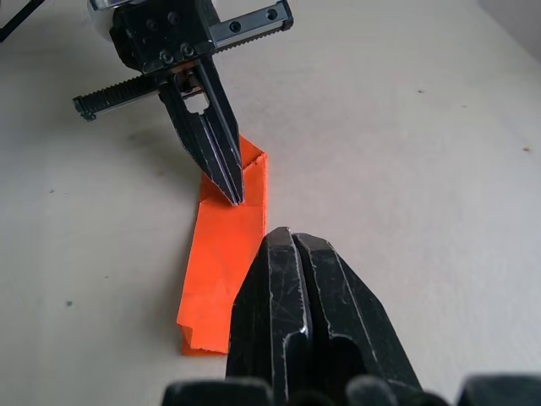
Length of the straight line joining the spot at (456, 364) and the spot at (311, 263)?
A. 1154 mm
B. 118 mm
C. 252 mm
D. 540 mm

B. 118 mm

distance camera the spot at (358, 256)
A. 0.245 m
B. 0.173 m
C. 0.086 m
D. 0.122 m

B. 0.173 m

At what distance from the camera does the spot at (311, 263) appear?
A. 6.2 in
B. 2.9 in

B. 2.9 in

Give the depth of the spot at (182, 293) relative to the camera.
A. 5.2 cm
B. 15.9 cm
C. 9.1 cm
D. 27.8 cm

B. 15.9 cm

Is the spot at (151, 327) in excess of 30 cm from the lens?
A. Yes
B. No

B. No

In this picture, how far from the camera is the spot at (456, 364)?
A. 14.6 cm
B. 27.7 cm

A. 14.6 cm

